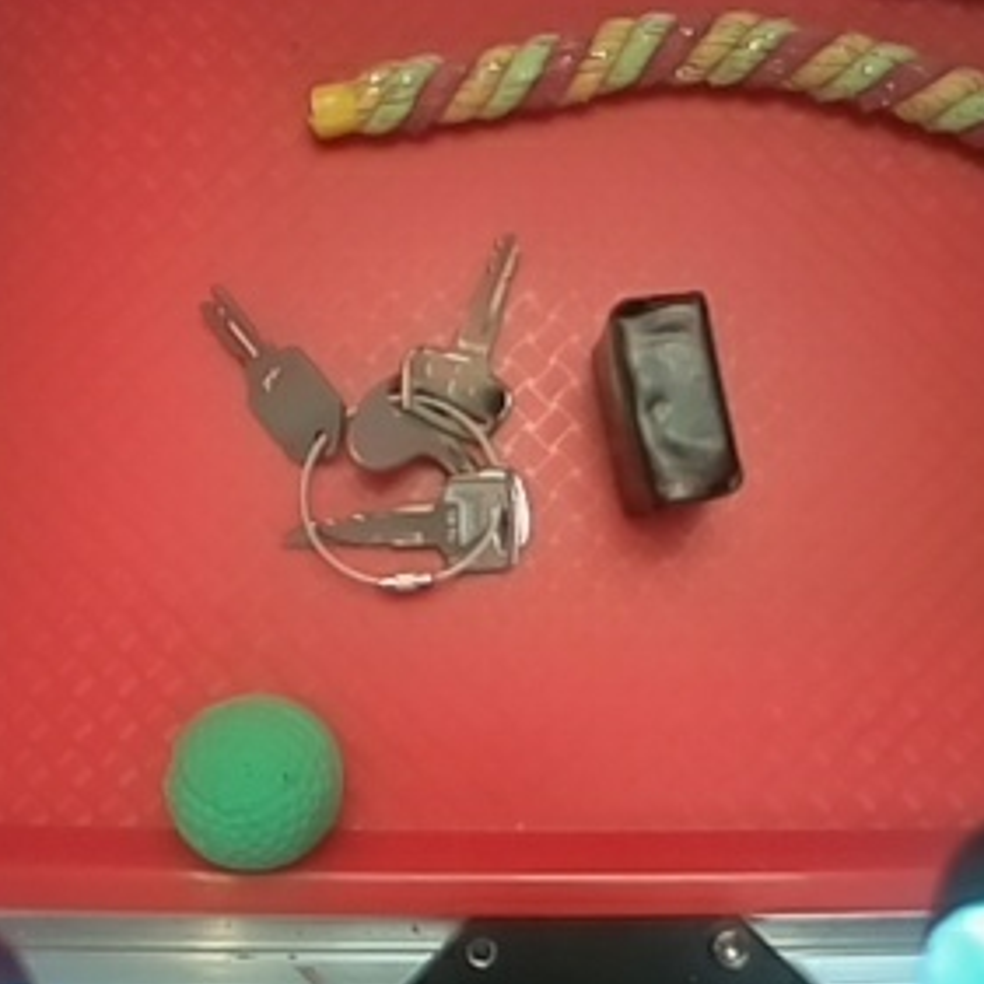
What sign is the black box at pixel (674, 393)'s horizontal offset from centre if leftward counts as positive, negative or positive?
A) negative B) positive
A)
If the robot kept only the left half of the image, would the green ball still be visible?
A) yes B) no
A)
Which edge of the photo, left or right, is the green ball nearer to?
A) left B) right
A)
